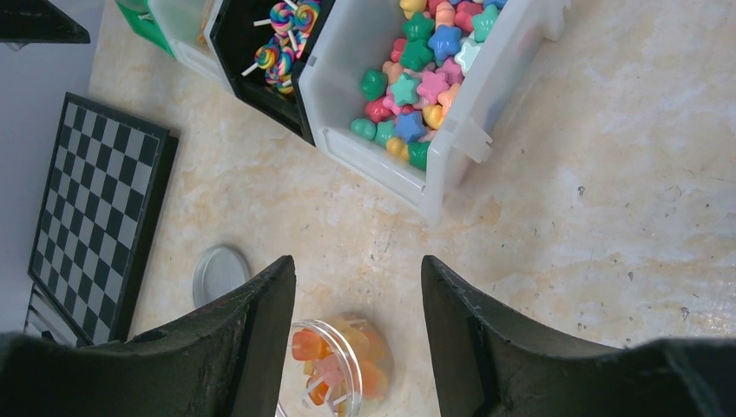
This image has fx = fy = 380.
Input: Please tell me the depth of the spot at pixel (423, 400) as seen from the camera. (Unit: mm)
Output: Roughly 274 mm from the viewpoint.
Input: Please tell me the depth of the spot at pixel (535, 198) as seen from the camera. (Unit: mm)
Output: Roughly 247 mm from the viewpoint.
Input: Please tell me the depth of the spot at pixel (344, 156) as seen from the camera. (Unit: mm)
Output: Roughly 284 mm from the viewpoint.
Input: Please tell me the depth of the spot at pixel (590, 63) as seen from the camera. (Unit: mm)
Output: Roughly 236 mm from the viewpoint.
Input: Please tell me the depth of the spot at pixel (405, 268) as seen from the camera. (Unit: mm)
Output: Roughly 291 mm from the viewpoint.
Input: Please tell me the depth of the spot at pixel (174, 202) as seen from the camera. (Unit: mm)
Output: Roughly 458 mm from the viewpoint.
